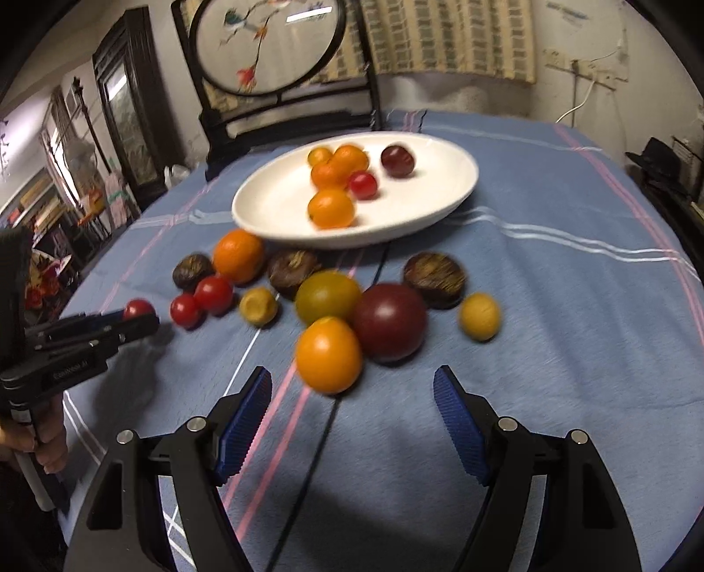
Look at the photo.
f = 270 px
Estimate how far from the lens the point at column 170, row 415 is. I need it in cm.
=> 14.3
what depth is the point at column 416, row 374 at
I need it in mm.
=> 141
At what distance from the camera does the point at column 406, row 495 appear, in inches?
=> 3.9
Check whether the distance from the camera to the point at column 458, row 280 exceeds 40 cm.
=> no
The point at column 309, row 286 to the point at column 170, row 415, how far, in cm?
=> 13.5
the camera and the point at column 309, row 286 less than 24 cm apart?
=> yes
